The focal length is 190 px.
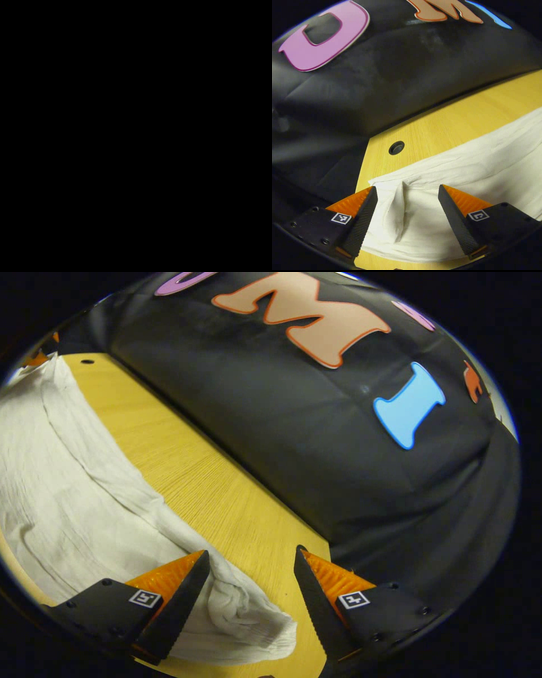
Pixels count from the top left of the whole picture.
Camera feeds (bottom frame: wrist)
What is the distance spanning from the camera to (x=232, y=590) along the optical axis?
0.546ft

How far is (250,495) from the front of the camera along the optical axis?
406 mm

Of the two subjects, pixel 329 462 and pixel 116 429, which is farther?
pixel 329 462

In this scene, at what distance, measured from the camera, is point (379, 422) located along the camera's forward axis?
0.332 metres

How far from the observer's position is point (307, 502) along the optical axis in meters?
0.477

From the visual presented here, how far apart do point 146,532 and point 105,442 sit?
0.170 meters

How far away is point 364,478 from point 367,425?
146 mm

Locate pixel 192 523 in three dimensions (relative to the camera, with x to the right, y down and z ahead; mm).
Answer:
(-107, 77, 223)

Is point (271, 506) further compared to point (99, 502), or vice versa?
point (271, 506)

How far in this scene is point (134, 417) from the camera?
0.273 meters

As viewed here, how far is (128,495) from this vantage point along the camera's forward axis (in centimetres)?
15.6

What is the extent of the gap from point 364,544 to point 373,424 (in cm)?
46.2

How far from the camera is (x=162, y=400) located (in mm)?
413

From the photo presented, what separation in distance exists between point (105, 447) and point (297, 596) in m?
0.425

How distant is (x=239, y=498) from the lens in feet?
1.198

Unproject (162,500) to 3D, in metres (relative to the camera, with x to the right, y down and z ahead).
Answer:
(-0.137, 0.036, 0.195)
